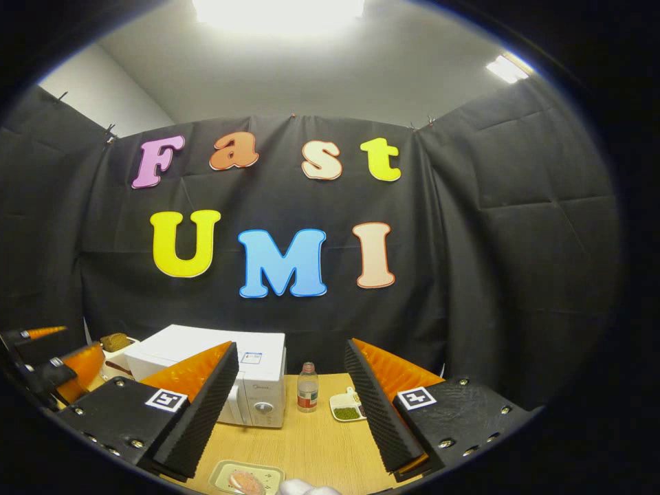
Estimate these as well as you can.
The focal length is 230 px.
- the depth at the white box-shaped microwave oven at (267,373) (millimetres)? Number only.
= 378
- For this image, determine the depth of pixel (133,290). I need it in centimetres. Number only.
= 65.0
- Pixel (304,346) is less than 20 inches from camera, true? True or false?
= False
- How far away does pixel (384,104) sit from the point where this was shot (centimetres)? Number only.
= 175.2
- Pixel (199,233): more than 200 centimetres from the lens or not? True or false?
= False
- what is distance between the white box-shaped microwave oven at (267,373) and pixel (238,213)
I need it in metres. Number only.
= 0.674
